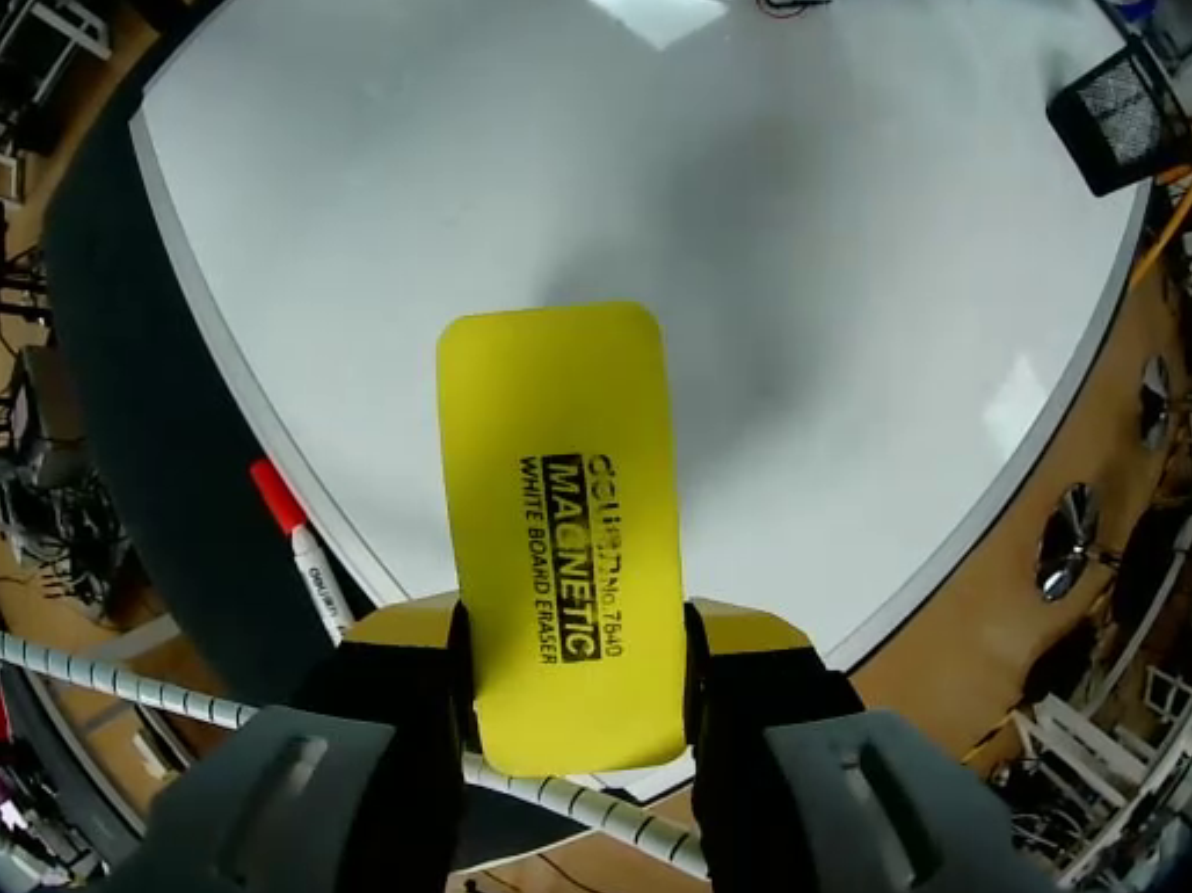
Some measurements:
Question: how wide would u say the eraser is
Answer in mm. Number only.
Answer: 47

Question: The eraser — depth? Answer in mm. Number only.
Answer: 97

